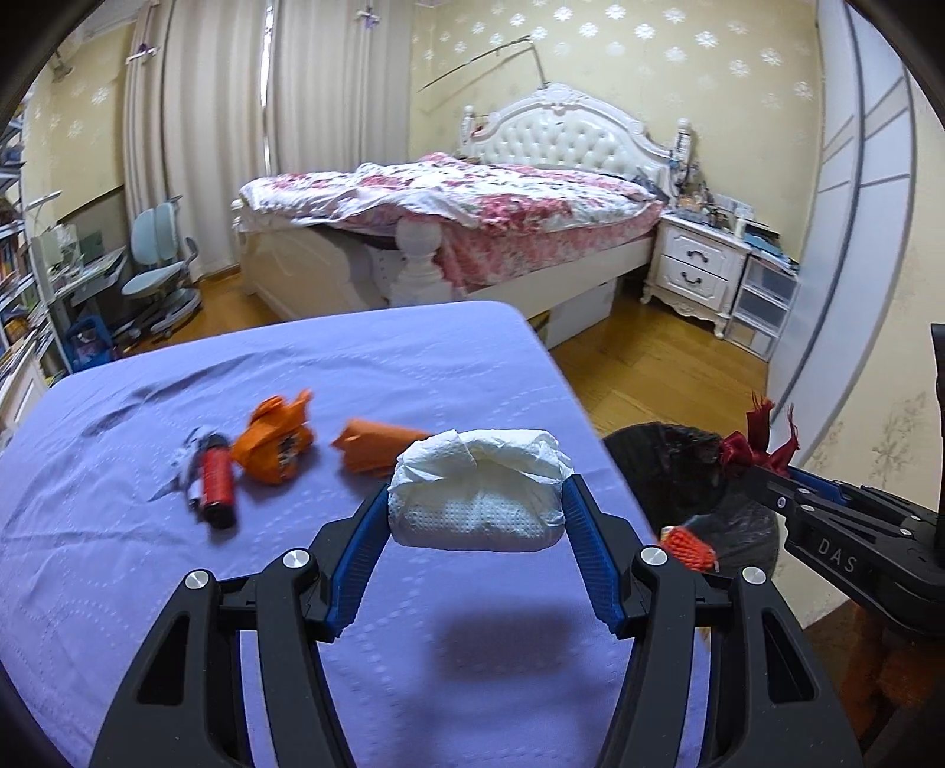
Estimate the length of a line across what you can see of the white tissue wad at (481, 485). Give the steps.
Actual size: about 3.9 cm
Endpoints: (481, 429), (481, 550)
Size in the image = 550 - 429 = 121 px
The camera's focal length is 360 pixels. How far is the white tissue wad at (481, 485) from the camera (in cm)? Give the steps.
Depth = focal length * actual size / size in the image = 360 * 3.9 / 121 = 11.6 cm
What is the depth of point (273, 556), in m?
0.162
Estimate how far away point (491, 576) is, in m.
0.163
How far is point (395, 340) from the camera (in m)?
0.332
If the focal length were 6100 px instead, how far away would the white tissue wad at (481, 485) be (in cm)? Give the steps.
Depth = focal length * actual size / size in the image = 6100 * 3.9 / 121 = 196.6 cm
